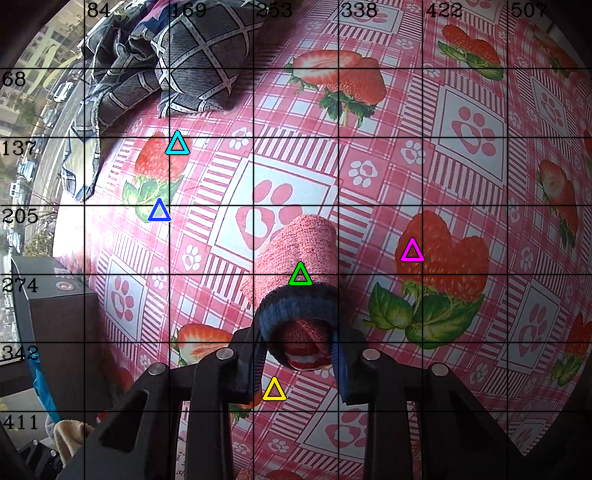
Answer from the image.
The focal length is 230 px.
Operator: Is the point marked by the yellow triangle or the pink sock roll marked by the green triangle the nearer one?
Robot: pink sock roll marked by the green triangle
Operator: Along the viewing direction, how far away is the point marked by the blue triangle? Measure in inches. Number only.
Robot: 6
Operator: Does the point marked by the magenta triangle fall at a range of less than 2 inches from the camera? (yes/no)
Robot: No
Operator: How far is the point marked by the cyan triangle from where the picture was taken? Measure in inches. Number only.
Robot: 6
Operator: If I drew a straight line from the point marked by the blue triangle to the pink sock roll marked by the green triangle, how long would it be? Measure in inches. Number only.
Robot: 6
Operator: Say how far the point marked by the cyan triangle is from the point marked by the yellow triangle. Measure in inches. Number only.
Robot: 9
